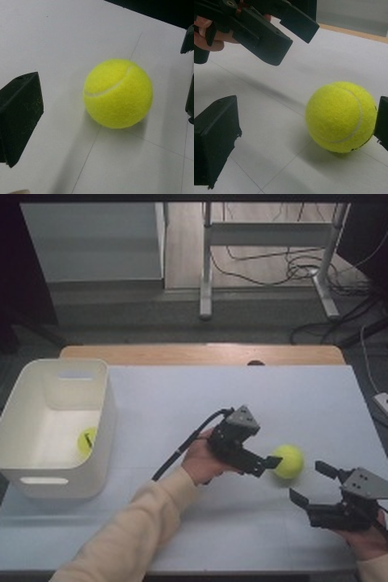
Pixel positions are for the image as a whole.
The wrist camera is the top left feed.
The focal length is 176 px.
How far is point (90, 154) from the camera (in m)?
0.167
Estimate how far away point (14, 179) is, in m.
0.144
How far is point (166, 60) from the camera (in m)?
0.272
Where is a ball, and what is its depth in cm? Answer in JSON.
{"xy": [118, 93], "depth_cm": 14.2}
